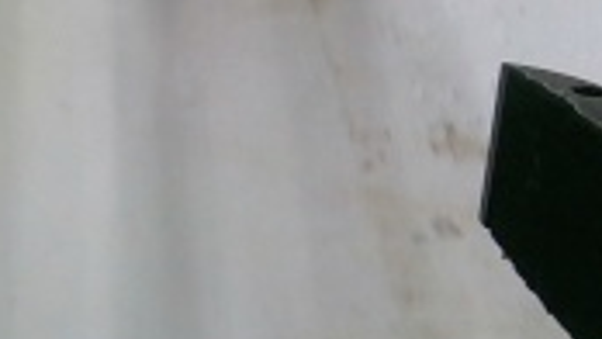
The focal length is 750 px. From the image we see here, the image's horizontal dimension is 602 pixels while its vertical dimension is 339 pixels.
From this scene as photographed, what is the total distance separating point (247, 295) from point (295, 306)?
0.015m

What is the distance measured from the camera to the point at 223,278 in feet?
0.775

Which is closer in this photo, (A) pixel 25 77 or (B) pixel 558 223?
(B) pixel 558 223

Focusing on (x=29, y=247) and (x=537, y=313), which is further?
(x=537, y=313)

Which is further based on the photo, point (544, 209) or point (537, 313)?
point (537, 313)

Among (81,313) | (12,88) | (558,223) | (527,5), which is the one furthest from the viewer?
(527,5)

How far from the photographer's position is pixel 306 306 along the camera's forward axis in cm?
23.8

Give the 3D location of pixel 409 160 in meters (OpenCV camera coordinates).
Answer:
(0.035, -0.004, 0.264)

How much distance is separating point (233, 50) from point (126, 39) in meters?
0.039

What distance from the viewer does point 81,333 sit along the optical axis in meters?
0.220

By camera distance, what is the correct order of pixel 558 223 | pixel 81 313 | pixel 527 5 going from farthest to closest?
pixel 527 5
pixel 81 313
pixel 558 223

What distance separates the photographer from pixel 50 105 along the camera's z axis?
0.246m

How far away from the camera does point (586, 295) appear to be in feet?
0.317

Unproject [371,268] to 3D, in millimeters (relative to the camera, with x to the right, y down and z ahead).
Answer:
(20, 30, 247)

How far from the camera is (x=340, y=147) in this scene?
261mm

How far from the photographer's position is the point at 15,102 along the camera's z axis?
0.801 ft

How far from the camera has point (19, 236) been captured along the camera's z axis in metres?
0.227

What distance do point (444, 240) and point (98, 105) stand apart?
0.120 m

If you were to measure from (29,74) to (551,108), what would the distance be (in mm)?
196

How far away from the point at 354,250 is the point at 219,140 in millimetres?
55

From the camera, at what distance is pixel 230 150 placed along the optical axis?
0.829 ft

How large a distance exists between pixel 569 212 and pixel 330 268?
5.91 inches

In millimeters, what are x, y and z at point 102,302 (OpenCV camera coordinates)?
(-60, 40, 225)
